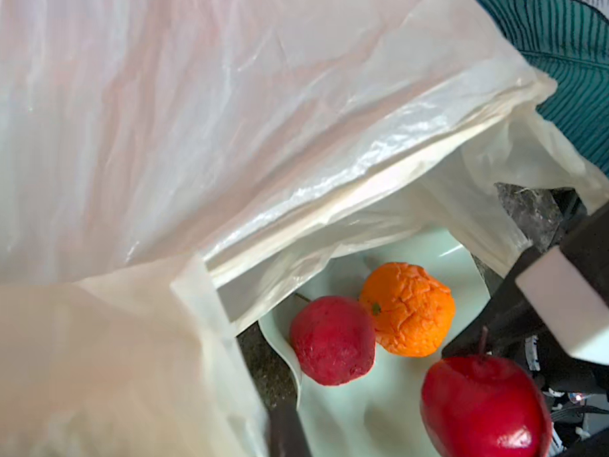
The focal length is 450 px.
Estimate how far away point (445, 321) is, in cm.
33.2
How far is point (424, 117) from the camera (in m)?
0.171
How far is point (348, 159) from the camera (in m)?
0.156
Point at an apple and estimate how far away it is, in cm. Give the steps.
Position in the image: (483, 423)
Endpoints: (439, 452), (531, 379)
Span in pixels = sqrt((531 - 439)^2 + (452 - 379)^2) = 117 px
Real span ≈ 5.0 cm
Depth = focal length * real span / span in pixels = 450 * 5.0 / 117 = 19.2 cm
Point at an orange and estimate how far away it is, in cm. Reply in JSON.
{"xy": [407, 308], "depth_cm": 32.6}
